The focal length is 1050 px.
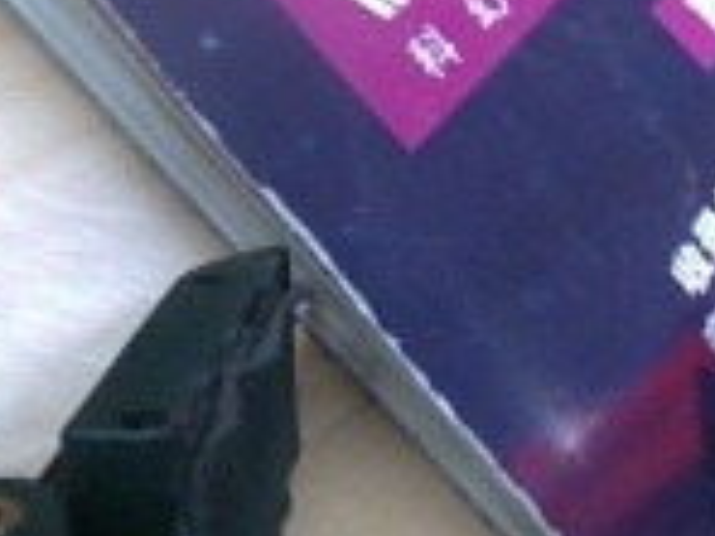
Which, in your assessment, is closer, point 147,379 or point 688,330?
point 147,379

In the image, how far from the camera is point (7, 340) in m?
0.111

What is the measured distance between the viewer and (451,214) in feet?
0.307

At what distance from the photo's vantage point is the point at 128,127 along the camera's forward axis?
118 mm

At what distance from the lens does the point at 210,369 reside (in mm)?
72

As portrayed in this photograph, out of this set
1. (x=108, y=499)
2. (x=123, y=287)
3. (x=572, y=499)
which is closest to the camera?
(x=108, y=499)

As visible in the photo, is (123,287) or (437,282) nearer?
(437,282)

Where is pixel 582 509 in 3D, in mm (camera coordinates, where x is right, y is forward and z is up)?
(20, 93, -22)

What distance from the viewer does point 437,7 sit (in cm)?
9.9

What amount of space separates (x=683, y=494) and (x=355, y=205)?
39mm

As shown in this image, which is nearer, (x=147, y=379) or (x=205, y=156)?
(x=147, y=379)

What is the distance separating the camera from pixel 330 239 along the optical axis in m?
0.091

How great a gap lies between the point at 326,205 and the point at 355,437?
0.097 ft

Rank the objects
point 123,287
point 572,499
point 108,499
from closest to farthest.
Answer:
point 108,499 → point 572,499 → point 123,287

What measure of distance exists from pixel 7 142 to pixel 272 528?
5.8 cm

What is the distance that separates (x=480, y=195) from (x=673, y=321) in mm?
21

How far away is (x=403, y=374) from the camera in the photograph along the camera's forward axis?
91mm

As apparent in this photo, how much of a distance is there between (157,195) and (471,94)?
3.9 centimetres

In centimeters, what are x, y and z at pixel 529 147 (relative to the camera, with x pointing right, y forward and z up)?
(1.6, 9.7, 1.1)

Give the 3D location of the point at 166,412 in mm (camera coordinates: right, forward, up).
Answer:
(-12, 67, -9)

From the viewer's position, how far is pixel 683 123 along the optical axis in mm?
101

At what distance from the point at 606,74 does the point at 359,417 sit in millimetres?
43

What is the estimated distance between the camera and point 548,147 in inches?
3.83
